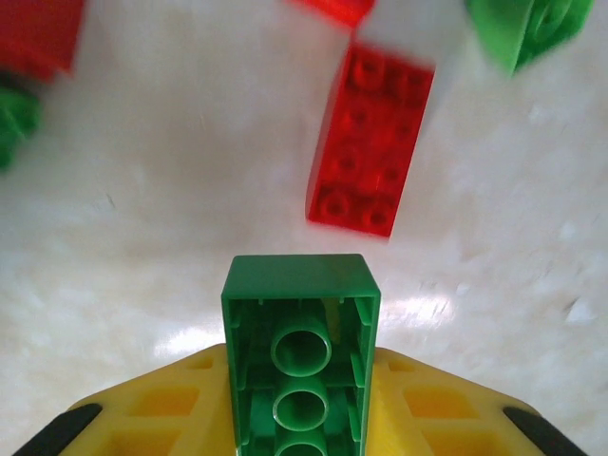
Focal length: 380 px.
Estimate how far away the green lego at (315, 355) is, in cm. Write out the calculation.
True size ≈ 2.9 cm
Edges: (228, 355), (372, 355)
Size in the image = 372 - 228 = 144 px
Distance = focal length · true size / size in the image = 380 · 2.9 / 144 = 7.7 cm
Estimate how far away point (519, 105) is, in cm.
15.4
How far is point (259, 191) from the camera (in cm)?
14.7
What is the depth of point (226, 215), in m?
0.147
